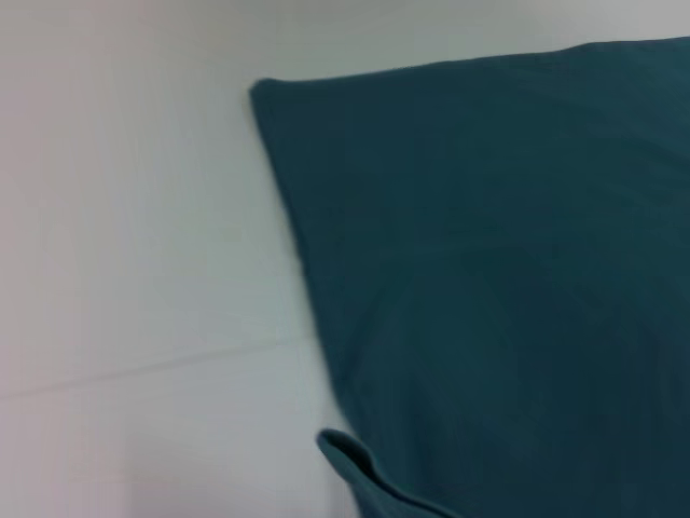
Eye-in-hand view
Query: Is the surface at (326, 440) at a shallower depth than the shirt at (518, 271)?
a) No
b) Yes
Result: b)
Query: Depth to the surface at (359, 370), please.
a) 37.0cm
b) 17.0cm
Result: a)
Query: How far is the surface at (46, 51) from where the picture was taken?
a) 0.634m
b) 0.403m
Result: a)
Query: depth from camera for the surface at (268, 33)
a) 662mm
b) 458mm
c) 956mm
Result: a)
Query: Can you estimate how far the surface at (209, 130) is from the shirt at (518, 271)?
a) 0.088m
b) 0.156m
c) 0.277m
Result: c)
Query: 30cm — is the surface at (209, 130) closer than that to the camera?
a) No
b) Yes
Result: a)
